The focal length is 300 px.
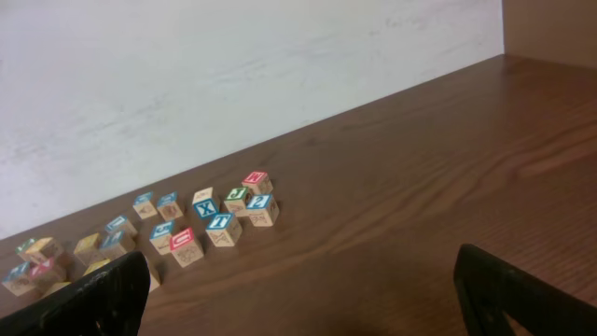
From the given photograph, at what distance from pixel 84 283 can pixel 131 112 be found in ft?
1.81

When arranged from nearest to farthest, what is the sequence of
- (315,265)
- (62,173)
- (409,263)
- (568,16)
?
(409,263) → (315,265) → (568,16) → (62,173)

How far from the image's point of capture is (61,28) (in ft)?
1.56

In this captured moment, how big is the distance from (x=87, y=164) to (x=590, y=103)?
81.1 cm

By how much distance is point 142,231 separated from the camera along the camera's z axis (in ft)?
1.56

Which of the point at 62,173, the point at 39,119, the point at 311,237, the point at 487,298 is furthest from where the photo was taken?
the point at 62,173

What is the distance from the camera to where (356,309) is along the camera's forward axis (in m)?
0.26

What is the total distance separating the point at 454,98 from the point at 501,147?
0.18 meters

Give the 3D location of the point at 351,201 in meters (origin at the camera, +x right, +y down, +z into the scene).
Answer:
(0.070, 0.043, 0.381)

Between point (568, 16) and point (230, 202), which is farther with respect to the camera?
point (568, 16)

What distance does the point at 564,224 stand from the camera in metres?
0.26

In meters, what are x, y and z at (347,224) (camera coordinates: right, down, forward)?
(0.060, 0.067, 0.348)

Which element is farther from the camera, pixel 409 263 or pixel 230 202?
pixel 230 202

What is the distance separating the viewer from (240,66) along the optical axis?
550 millimetres

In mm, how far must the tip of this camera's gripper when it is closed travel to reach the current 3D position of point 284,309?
210

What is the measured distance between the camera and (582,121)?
366 millimetres

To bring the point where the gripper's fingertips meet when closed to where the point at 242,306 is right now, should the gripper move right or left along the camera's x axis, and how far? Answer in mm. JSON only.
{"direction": "left", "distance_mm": 52}

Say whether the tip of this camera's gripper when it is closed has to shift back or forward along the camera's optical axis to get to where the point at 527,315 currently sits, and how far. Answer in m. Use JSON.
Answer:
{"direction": "back", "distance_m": 0.028}

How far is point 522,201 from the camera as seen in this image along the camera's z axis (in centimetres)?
29.6

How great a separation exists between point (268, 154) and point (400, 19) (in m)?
0.35

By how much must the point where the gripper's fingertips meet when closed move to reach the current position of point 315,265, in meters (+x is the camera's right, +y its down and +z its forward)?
(0.021, 0.067, 0.218)

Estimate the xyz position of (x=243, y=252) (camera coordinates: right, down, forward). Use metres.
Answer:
(-0.062, 0.103, 0.363)

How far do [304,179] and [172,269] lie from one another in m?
0.21

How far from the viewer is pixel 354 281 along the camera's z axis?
0.28 metres

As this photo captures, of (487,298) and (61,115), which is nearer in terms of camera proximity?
(487,298)

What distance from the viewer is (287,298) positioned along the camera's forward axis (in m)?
0.29

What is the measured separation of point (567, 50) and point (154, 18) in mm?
683
